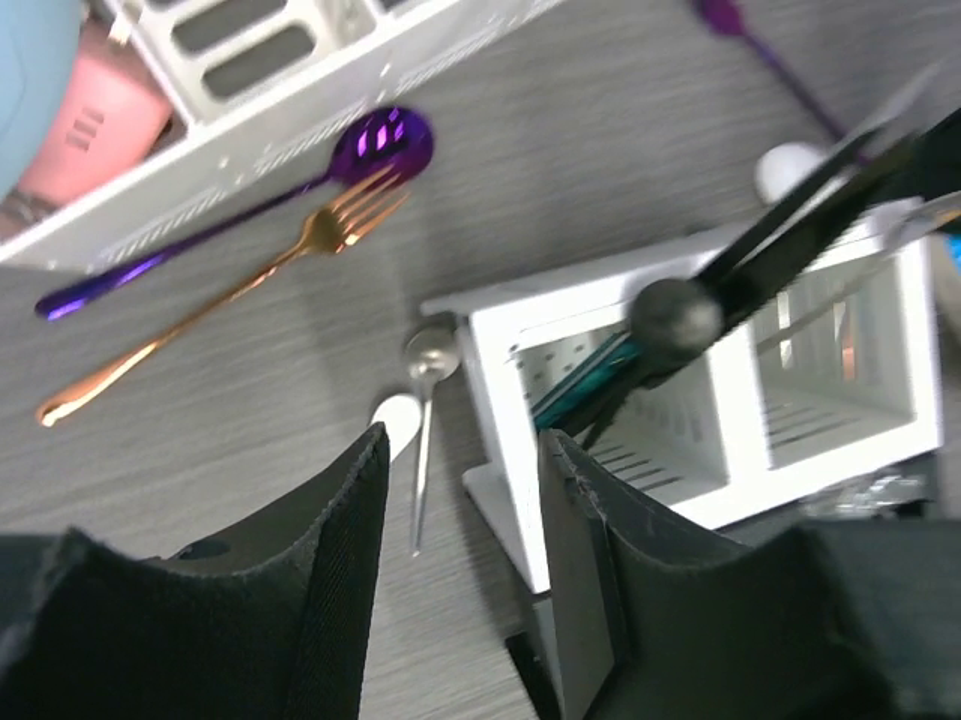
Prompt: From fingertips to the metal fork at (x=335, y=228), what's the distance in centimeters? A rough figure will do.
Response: 19

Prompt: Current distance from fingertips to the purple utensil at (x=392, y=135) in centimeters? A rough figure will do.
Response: 19

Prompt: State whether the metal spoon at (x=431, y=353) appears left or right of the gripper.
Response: left

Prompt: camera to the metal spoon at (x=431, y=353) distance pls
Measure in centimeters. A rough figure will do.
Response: 32

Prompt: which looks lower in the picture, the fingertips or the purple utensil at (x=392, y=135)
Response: the fingertips

